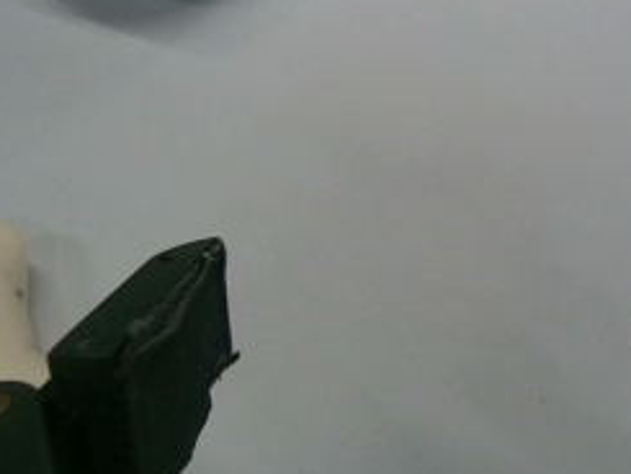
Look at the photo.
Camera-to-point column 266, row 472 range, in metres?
0.162
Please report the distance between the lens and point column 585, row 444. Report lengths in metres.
0.154
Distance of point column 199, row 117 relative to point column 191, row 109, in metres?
0.006
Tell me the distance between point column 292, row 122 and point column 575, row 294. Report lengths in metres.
0.131
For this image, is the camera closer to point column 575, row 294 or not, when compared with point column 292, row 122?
yes
